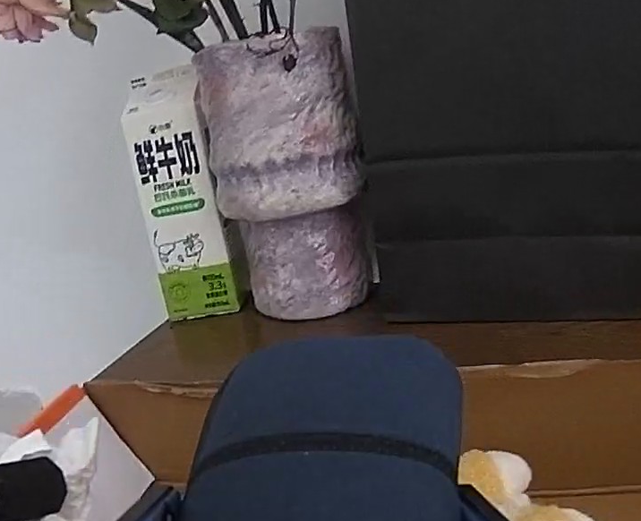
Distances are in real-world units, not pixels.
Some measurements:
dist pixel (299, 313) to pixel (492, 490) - 360 millimetres
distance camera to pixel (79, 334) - 826 millimetres
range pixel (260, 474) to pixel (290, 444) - 9 millimetres
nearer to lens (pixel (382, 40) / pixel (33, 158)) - pixel (382, 40)
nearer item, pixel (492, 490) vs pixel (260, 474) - pixel (260, 474)
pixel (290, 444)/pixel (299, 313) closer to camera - pixel (290, 444)
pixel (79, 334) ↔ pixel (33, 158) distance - 236 millimetres
